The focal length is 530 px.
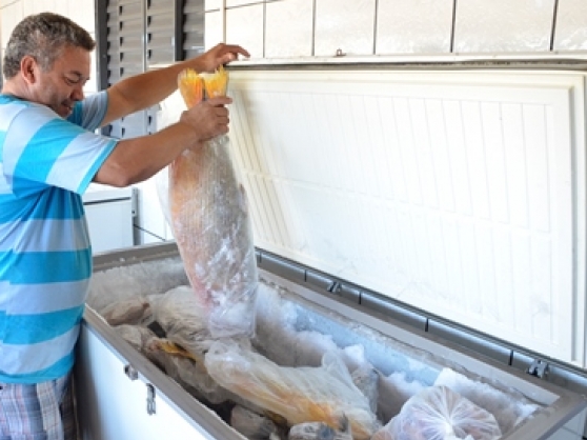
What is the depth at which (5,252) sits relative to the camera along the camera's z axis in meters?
1.18

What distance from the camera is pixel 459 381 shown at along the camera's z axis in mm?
1096

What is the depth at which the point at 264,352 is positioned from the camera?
1437mm

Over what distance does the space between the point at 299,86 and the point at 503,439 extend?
2.61 ft

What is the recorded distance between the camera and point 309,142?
126 cm

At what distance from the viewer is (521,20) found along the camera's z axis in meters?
0.99

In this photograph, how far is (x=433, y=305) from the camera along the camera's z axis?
118 centimetres

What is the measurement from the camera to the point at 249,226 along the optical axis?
1.33m

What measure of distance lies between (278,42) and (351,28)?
316mm

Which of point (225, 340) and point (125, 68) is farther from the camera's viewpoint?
point (125, 68)

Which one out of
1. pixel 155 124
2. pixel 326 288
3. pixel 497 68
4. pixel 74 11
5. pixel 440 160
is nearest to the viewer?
pixel 497 68

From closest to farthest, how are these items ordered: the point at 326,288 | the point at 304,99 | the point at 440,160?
1. the point at 440,160
2. the point at 304,99
3. the point at 326,288

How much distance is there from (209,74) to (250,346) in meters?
0.69

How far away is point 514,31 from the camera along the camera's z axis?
1007 millimetres

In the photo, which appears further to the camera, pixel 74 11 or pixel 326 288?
pixel 74 11

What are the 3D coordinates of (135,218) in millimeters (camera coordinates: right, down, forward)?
(-774, -8, 2580)

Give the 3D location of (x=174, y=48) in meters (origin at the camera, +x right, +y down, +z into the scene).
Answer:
(-0.50, -0.72, 2.22)

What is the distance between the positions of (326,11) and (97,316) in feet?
3.25

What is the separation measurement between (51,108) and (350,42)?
2.40 ft

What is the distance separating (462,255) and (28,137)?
0.90m

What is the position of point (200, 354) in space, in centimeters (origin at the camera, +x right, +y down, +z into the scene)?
(-23, 33, 129)

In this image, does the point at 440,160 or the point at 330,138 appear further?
the point at 330,138

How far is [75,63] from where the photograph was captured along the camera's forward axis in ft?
3.80
